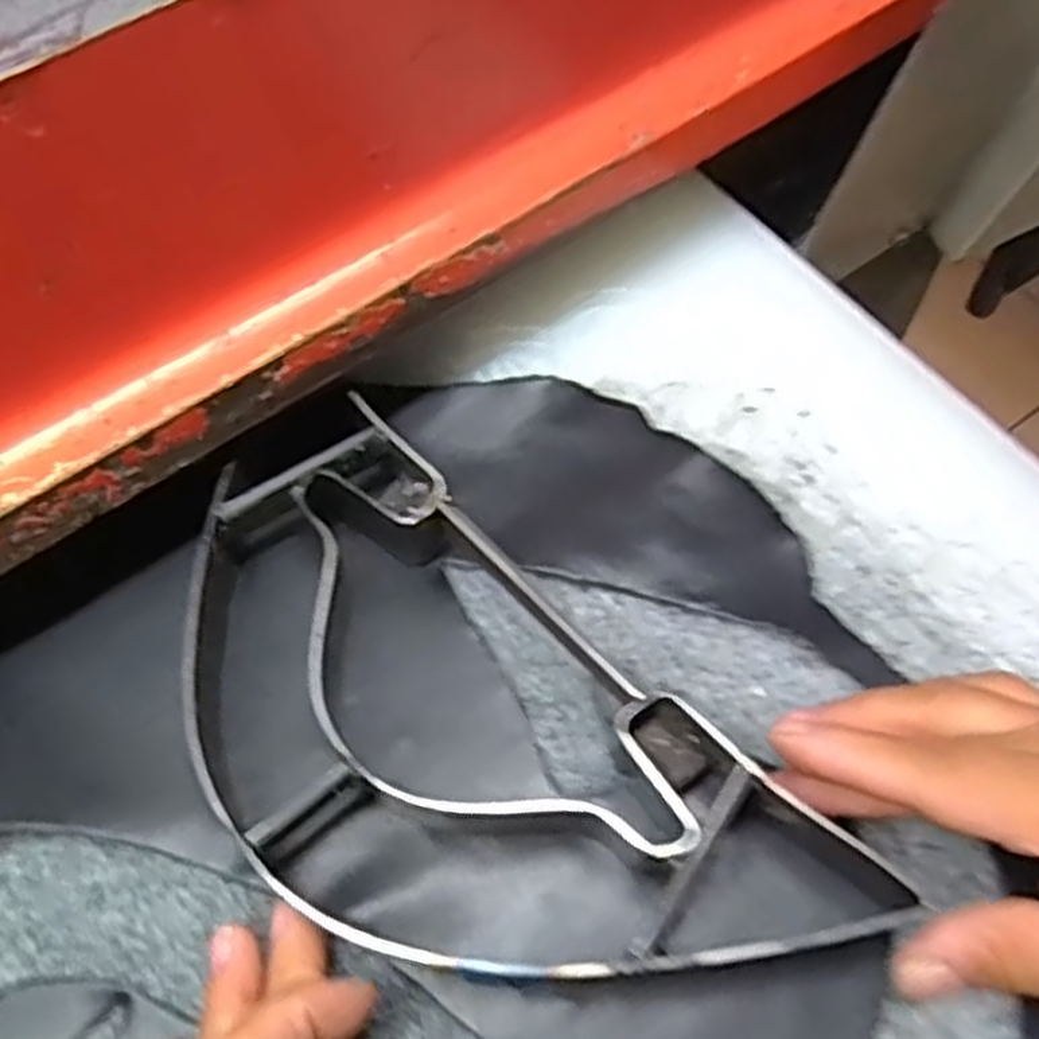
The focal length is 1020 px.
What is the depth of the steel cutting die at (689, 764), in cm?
30.4
